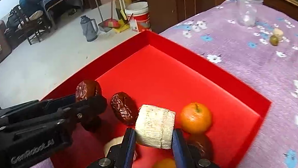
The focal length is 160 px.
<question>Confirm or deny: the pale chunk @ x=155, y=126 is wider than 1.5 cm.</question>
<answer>Yes</answer>
